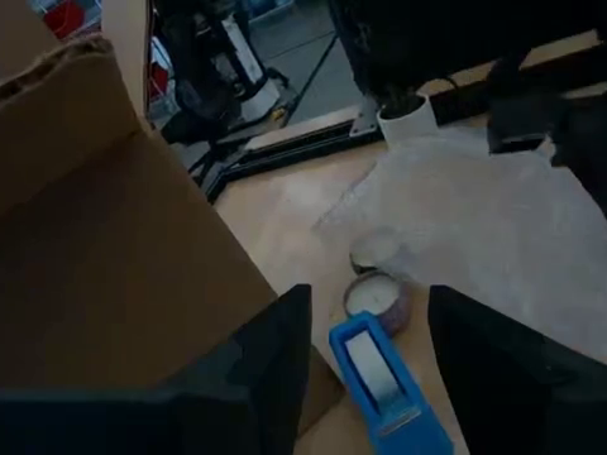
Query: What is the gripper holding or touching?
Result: A blue object with a pale strip is between the gripper's fingers, though it's unclear whether they are touching it.
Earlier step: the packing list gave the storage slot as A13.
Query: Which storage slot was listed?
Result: The listed storage slot was A13.
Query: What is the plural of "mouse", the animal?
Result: The plural of "mouse" is "mice".
Query: Determine the additional camera distance of point (459, 215) over the box at (52, 253).
Result: 24.8 centimeters
Query: How far away does point (530, 110) sit from the point where this was shot?
Result: 20.7 centimeters
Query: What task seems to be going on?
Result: The robot seems to be picking up or placing an item on a table next to a cardboard box.
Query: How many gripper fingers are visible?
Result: Two gripper fingers are visible.
